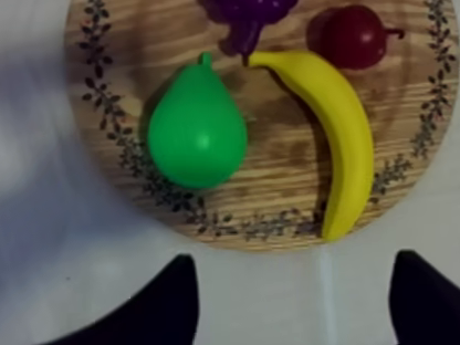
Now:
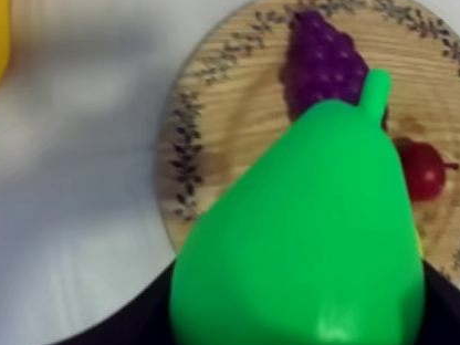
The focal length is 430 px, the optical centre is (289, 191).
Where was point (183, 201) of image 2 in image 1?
[92, 85]
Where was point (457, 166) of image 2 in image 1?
[402, 34]
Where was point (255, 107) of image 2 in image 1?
out of view
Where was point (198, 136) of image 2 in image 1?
[106, 15]
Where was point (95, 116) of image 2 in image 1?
[5, 11]
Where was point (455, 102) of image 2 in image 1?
out of view
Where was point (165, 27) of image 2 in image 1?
out of view
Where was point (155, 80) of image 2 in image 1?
out of view
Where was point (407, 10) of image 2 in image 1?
out of view
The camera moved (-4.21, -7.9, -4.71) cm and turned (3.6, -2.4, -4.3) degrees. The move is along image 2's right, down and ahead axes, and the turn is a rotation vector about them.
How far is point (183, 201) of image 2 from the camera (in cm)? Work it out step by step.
Same point in image 1: (92, 85)
Lens distortion: too large to triangulate
Depth ≈ 34.8 cm
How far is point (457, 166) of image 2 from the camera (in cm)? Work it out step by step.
Same point in image 1: (402, 34)
Lens distortion: too large to triangulate
Depth ≈ 40.2 cm
